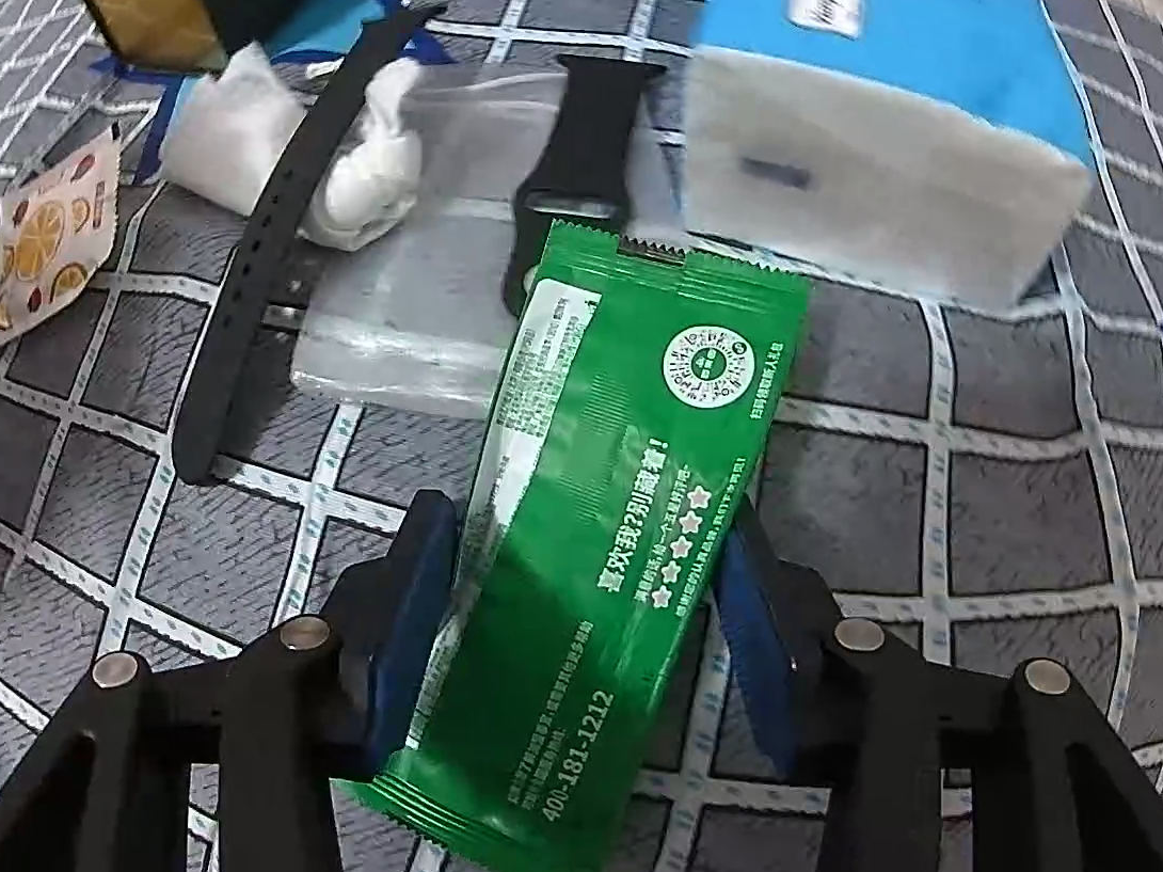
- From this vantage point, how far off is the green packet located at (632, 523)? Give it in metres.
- 0.109 metres
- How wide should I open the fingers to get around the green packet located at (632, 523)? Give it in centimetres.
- 4.3 centimetres
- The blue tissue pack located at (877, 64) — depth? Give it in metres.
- 0.105 metres
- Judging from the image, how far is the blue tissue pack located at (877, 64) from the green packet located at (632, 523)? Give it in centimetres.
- 9.4 centimetres
